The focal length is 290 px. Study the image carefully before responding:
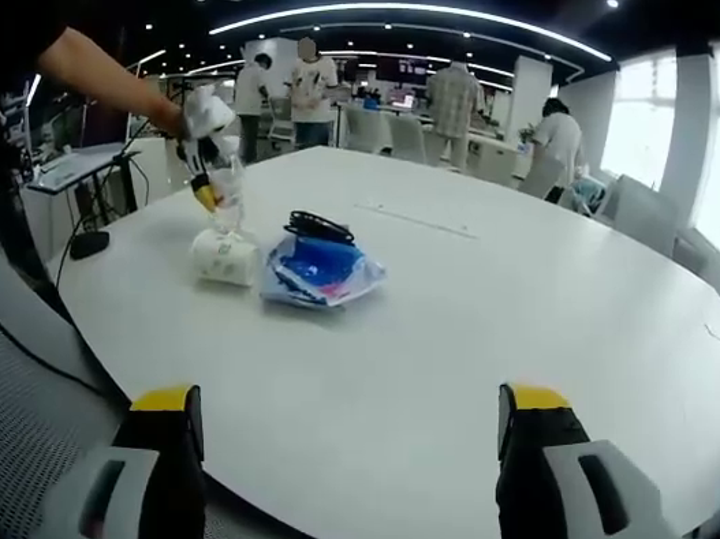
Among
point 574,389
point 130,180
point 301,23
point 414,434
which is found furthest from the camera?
point 301,23

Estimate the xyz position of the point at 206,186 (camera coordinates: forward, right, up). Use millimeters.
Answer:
(400, -242, 132)

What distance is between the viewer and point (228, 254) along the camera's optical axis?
33.4cm

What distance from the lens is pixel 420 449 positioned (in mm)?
207

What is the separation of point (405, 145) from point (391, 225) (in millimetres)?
1836

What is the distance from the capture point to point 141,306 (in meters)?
0.300

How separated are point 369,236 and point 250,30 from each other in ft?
21.003

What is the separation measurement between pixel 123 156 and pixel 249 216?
0.425 meters

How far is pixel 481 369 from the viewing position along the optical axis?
28.6 cm

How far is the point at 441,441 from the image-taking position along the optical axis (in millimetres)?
213

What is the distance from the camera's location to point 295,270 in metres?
0.372

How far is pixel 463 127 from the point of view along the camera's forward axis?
2411mm

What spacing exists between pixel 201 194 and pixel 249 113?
3655mm

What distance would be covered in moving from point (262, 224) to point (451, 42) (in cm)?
603.6

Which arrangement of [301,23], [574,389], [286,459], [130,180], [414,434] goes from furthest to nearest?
1. [301,23]
2. [130,180]
3. [574,389]
4. [414,434]
5. [286,459]

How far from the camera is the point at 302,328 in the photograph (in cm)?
31.6

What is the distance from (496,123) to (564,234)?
5.129m

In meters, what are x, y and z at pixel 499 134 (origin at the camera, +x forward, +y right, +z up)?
(4.597, 2.671, 2.545)

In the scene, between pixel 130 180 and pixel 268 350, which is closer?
pixel 268 350

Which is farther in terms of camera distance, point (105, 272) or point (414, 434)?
point (105, 272)

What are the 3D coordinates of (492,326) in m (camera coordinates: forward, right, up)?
(0.344, 0.173, -0.075)

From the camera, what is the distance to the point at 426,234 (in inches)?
21.77

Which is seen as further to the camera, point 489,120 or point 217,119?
point 489,120
